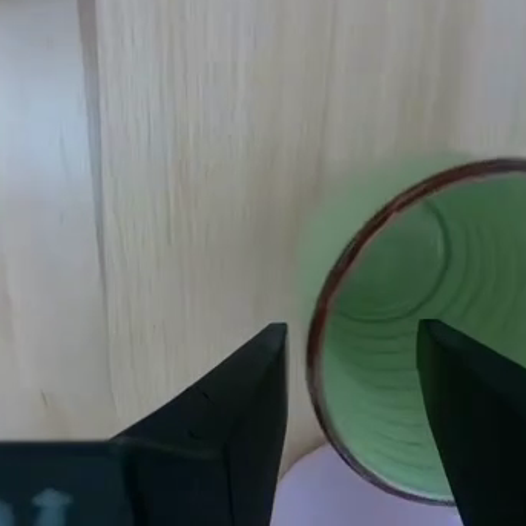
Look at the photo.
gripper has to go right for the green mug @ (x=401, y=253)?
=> yes
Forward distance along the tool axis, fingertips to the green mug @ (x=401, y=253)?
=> about 0.10 meters
